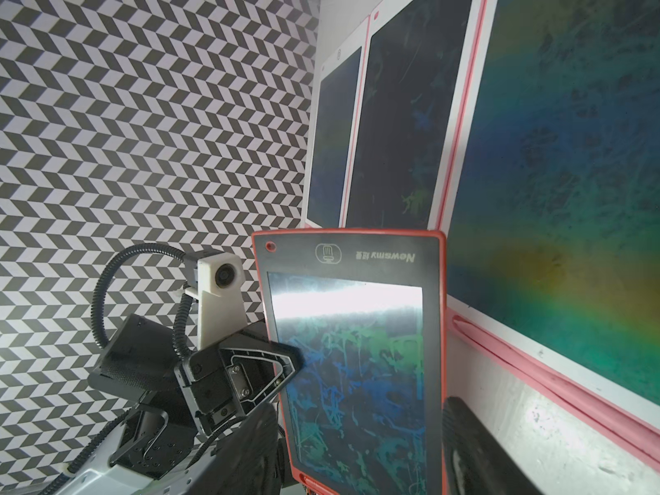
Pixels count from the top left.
* **less depth (point x=434, y=468 vs point x=218, y=238):** point x=434, y=468
* **additional distance point x=86, y=45 beyond point x=522, y=200 (millimetres):** 288
* **depth of point x=479, y=448 (millimetres):** 62
* **point x=142, y=18 camera range (millimetres):** 474
* **point x=269, y=284 camera range (millimetres):** 215
